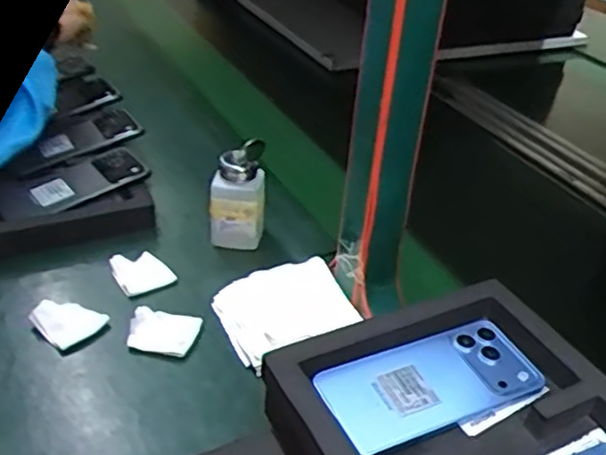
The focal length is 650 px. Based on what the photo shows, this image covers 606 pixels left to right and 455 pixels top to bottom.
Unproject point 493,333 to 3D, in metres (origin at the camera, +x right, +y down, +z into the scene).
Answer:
(0.151, 0.084, 0.506)

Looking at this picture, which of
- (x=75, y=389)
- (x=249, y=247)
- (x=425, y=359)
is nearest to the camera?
(x=425, y=359)

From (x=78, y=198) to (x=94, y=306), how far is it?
136mm

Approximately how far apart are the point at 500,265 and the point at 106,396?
0.56 metres

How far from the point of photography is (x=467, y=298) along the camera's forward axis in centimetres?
52.1

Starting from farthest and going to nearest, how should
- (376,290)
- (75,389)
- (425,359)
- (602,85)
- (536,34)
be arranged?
(602,85), (536,34), (376,290), (75,389), (425,359)

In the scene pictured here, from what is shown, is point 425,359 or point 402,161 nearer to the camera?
point 425,359

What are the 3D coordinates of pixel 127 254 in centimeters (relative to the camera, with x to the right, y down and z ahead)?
(-17.5, 2.7, 65.8)

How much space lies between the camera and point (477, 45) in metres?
1.23

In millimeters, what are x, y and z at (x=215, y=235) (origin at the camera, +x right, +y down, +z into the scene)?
(-91, 9, 679)

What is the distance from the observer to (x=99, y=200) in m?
0.69

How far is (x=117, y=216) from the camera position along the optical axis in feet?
2.26

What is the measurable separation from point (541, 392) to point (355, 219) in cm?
22.7

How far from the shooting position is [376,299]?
0.61 meters

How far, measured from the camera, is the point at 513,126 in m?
1.06

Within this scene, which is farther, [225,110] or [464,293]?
[225,110]

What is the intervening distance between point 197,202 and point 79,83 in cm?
23.8

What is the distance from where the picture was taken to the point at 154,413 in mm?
525

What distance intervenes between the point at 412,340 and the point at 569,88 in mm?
1237

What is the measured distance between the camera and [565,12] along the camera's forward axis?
138.7 centimetres

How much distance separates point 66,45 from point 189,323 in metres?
0.45

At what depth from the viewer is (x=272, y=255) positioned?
659 mm

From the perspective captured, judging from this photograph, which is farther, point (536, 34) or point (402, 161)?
point (536, 34)
